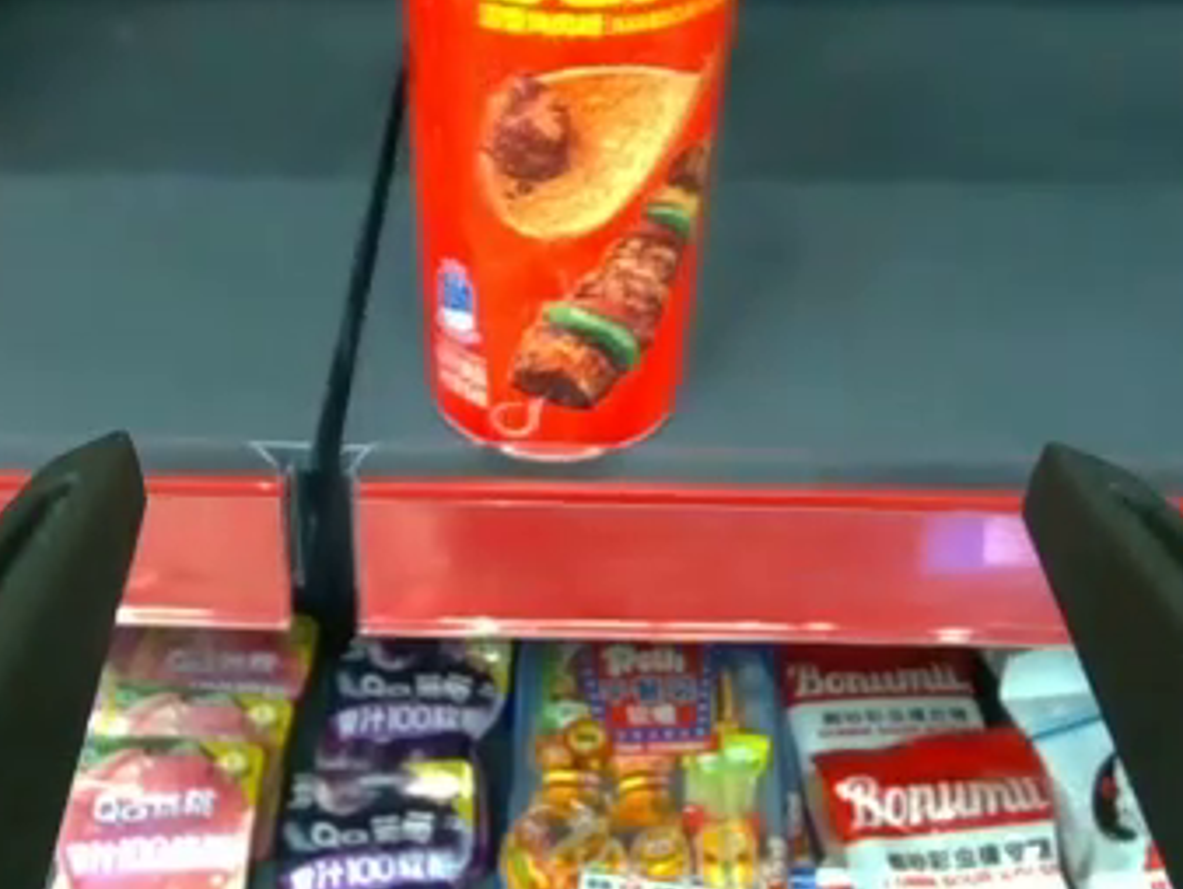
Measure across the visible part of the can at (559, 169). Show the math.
Real size ≈ 6.0 cm
Endpoints: (418, 169), (708, 169)
Size in the image = 708 - 418 = 290 px
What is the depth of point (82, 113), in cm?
41.0
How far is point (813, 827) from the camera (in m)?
0.637
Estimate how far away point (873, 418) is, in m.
0.286
